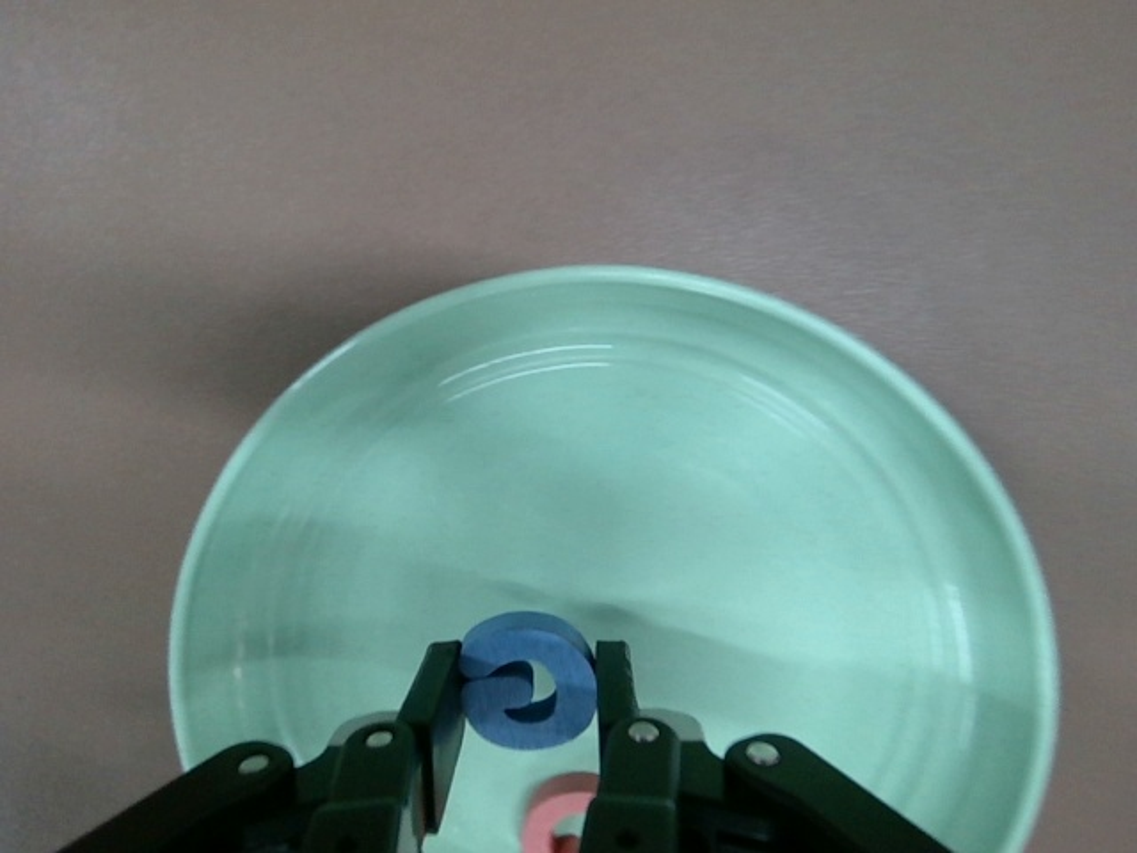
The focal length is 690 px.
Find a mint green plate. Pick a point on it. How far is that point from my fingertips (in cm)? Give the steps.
Where the fingertips would meet: at (527, 679), depth ~ 16.4 cm
Mint green plate: at (658, 457), depth ~ 16.4 cm
Ahead = object depth - fingertip depth = 16.4 - 16.4 = 0.0 cm
Right of the fingertips ~ 3.1 cm
Down from the fingertips ~ -5.3 cm
Straight-line distance = sqrt(ahead**2 + right**2 + down**2) = sqrt(0.0**2 + 3.1**2 + (-5.3)**2) = 6.1 cm
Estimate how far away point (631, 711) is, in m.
0.126
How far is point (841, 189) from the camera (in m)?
0.156
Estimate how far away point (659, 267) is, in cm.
16.1
